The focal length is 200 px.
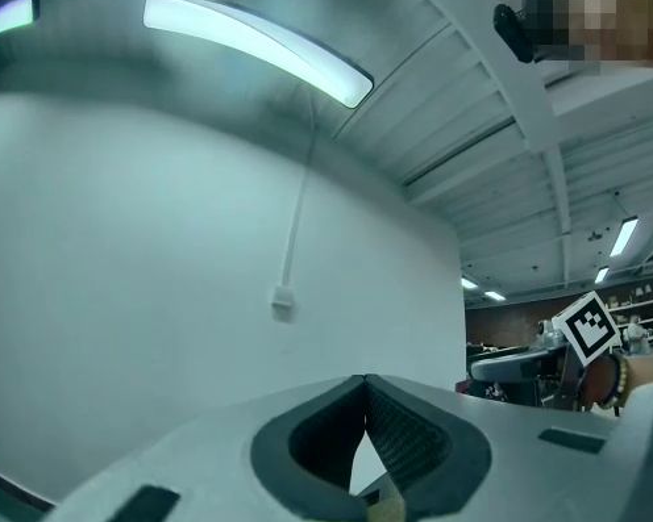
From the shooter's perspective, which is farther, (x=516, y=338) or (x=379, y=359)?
(x=516, y=338)

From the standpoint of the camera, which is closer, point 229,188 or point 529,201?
point 229,188

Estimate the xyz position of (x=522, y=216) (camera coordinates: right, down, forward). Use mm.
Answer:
(2447, -645, 1786)

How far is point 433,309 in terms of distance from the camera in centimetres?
157.5

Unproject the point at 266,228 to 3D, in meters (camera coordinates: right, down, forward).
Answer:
(-0.319, -0.175, 1.058)

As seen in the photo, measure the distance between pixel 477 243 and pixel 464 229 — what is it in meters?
0.57

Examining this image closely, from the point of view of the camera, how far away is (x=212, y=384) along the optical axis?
0.72 metres

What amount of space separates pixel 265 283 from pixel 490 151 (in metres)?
1.89

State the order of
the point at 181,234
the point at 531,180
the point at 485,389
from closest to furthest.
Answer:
the point at 485,389
the point at 181,234
the point at 531,180

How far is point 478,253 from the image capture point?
9.453ft

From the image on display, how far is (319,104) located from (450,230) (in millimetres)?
2034

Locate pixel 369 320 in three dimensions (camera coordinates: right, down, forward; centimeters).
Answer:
(26.7, 37.8, 120.2)

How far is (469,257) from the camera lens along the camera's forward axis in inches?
120.71

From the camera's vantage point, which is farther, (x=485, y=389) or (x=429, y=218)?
(x=429, y=218)

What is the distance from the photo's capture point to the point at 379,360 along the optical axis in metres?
1.15

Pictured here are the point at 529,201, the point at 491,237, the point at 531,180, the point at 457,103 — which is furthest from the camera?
the point at 491,237

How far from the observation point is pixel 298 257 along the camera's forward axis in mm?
1099

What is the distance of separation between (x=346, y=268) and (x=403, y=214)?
0.89m

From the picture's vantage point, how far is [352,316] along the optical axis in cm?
115.3

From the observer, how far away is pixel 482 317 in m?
4.93

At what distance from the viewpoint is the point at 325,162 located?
1.41m

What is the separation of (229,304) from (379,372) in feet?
3.18

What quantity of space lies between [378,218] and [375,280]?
517 millimetres
